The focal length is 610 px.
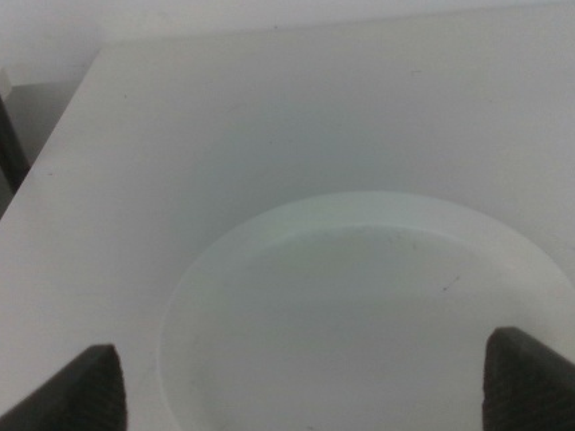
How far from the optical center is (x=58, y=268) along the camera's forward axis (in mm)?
347

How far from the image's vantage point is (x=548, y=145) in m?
0.40

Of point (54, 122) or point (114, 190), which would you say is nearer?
point (114, 190)

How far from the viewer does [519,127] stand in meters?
0.42

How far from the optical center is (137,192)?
403mm

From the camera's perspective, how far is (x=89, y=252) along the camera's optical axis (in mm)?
356

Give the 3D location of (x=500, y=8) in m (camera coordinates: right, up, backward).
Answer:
(0.209, 0.203, -0.602)

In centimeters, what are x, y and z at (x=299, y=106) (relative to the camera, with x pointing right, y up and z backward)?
(0.9, 8.6, -47.9)

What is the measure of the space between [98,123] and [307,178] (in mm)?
197

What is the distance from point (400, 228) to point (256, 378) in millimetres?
121

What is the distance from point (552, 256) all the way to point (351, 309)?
0.360 feet

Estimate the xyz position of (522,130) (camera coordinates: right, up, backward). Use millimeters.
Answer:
(159, 58, -414)

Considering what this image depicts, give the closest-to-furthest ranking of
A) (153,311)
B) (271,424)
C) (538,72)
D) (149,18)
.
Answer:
1. (271,424)
2. (153,311)
3. (538,72)
4. (149,18)

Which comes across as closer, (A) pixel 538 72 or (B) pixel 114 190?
(B) pixel 114 190

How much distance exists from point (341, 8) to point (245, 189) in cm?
29.7

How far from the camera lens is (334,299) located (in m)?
0.30

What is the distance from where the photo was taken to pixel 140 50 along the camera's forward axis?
2.022ft

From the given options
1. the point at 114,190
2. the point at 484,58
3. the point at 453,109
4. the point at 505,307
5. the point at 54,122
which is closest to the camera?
the point at 505,307

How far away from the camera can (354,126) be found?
443 millimetres

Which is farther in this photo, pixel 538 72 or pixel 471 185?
pixel 538 72

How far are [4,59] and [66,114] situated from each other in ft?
0.62

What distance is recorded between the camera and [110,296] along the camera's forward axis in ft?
1.06

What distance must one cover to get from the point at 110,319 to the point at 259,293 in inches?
3.03
